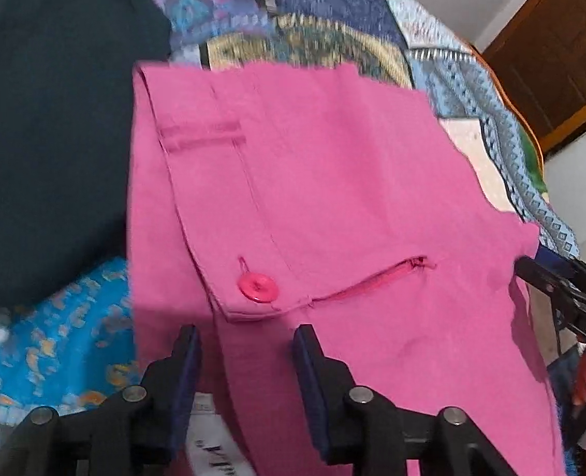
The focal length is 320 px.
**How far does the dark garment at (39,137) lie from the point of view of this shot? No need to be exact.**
15 cm

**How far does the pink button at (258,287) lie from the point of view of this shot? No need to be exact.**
13 cm

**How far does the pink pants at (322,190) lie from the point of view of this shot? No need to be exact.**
20 cm

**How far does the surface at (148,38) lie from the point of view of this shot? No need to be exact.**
19 cm

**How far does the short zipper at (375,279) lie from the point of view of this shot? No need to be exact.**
17 cm

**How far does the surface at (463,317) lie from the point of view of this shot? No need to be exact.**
20 cm

